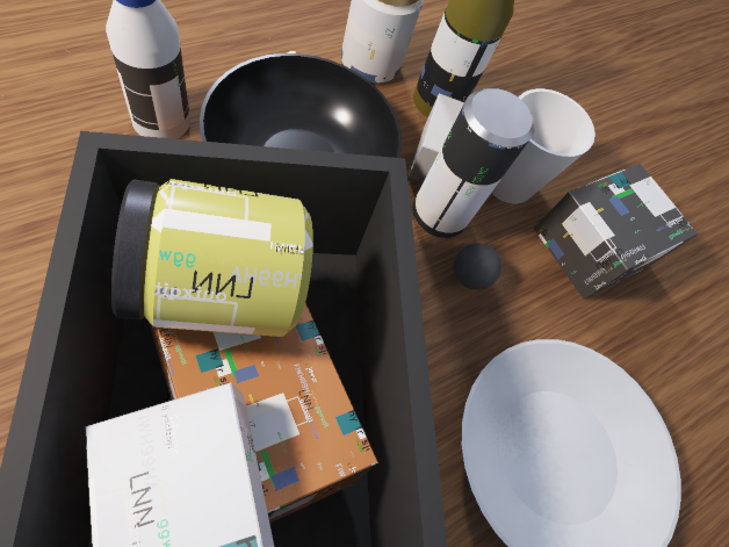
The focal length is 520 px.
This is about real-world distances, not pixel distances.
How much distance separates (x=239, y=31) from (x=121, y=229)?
369 millimetres

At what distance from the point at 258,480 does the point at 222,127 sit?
304 mm

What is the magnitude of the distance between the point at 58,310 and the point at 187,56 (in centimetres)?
33.9

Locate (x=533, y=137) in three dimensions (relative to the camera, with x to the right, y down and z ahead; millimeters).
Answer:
(160, -129, 494)

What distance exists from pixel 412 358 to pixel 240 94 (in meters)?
0.30

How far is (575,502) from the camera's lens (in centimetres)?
38.4

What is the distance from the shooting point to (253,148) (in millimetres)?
323

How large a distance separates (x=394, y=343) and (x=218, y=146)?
162 millimetres

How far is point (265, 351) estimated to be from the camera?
1.029ft

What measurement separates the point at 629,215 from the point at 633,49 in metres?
0.33

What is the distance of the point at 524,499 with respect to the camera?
377 millimetres

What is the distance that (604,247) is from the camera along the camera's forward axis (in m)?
0.43

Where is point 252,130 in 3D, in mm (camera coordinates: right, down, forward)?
(-103, -130, 469)

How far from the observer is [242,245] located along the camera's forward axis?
255mm

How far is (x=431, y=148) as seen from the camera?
0.45 metres

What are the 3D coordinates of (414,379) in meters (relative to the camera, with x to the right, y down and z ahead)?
(0.027, 0.057, 0.278)

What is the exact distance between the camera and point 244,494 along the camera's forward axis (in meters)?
0.24

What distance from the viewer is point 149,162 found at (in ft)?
1.03
